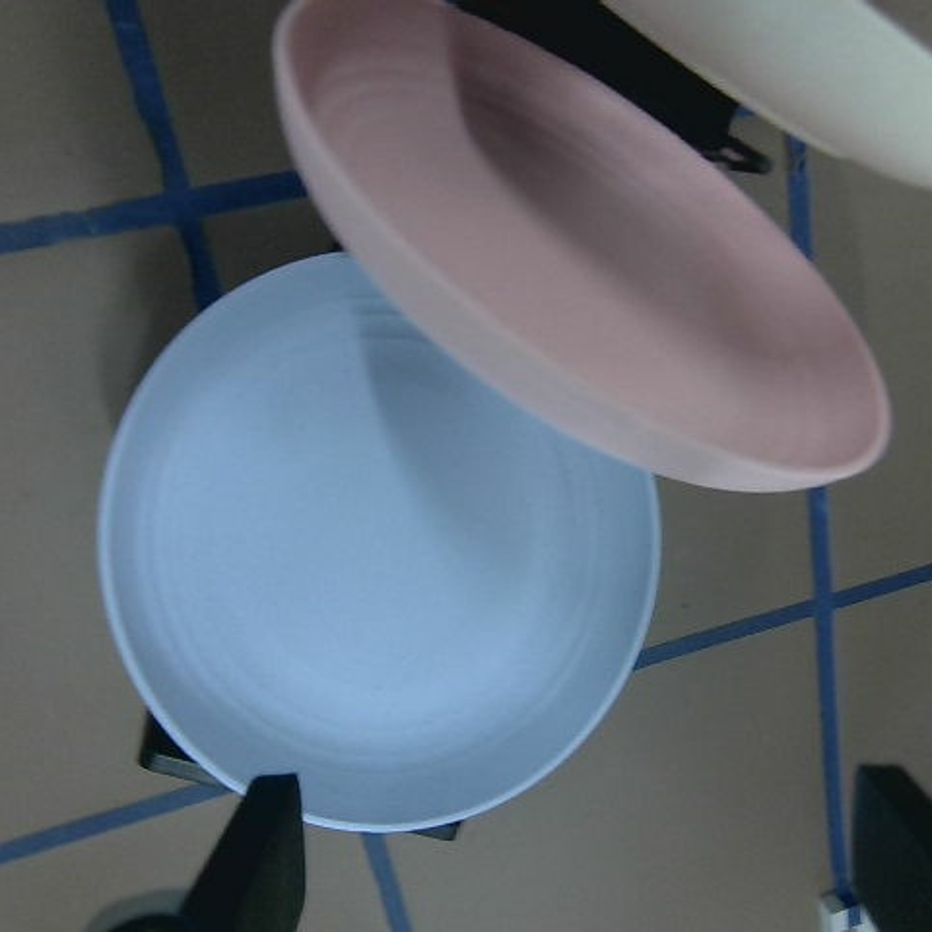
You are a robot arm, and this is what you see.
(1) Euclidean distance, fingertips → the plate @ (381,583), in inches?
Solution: about 7.9 in
